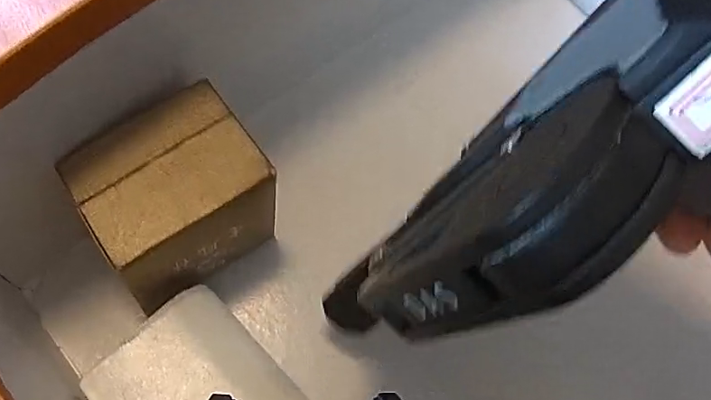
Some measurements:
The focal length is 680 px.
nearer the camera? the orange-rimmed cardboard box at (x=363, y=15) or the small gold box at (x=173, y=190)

small gold box

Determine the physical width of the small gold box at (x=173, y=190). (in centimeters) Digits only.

5.8

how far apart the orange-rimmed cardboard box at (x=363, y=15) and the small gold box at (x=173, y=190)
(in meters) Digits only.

0.125

